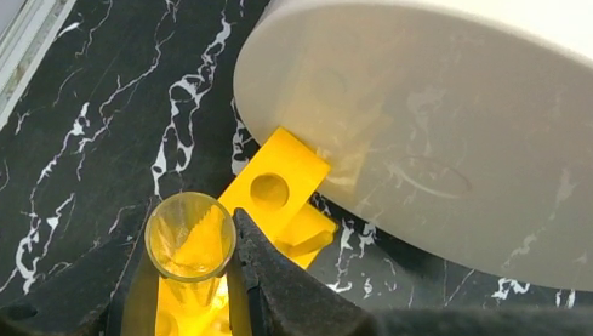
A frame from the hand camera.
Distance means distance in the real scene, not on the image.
<question>distance between point (417, 180) and point (563, 231)?</question>
<answer>66 millimeters.</answer>
<question>If I'm looking through this camera, how far away is point (98, 23)?</question>
<answer>390 millimeters.</answer>
<question>Which object lies further away from the lens, point (563, 231) or point (68, 109)?</question>
<answer>Point (68, 109).</answer>
<question>Point (34, 114) and point (417, 180): which one is nearer to the camera?</question>
<answer>Point (417, 180).</answer>
<question>Calculate the distance from point (34, 114) to point (98, 23).</question>
<answer>89 millimeters.</answer>
<question>depth of point (127, 157)</question>
<answer>368 millimeters.</answer>
